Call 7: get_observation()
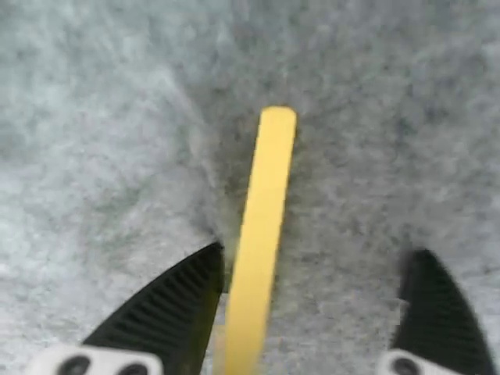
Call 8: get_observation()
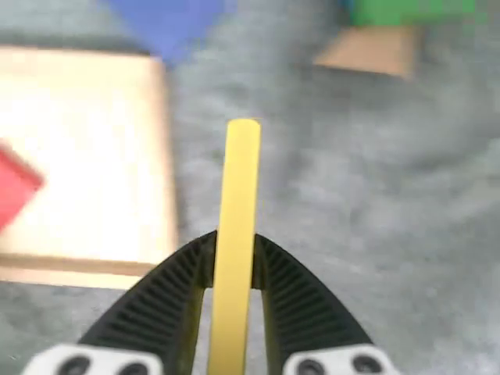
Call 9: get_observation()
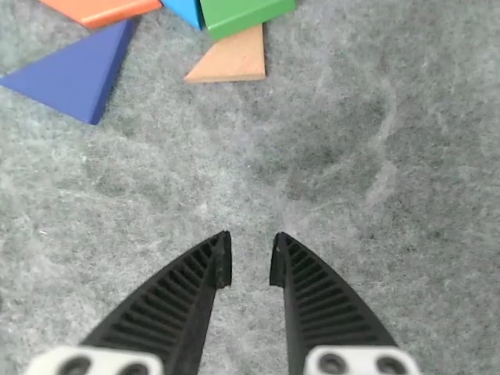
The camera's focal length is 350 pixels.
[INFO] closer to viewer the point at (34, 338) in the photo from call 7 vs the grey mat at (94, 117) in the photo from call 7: the grey mat at (94, 117) in the photo from call 7
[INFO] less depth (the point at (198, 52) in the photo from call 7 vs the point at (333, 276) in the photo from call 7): the point at (198, 52) in the photo from call 7
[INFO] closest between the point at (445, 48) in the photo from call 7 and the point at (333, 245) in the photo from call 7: the point at (445, 48) in the photo from call 7
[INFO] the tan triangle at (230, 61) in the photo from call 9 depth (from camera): 15.0 centimeters
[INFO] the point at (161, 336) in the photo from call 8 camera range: 8.1 centimeters
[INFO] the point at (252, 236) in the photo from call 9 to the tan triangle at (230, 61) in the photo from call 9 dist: 7.8 centimeters
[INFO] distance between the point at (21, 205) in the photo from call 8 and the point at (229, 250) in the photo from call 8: 13.4 centimeters
